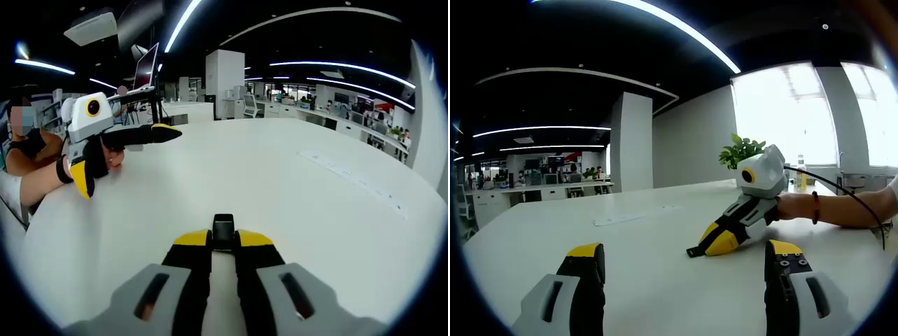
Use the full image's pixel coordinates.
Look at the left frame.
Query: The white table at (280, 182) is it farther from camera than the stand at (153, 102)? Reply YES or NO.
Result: NO
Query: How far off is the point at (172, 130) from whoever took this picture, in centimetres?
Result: 21.4 centimetres
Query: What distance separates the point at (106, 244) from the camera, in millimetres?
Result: 103 millimetres
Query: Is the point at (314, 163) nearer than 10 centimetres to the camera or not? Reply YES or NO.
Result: NO
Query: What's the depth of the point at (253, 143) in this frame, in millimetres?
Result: 367 millimetres
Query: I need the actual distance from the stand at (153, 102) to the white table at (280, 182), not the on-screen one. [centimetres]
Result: 87.9 centimetres
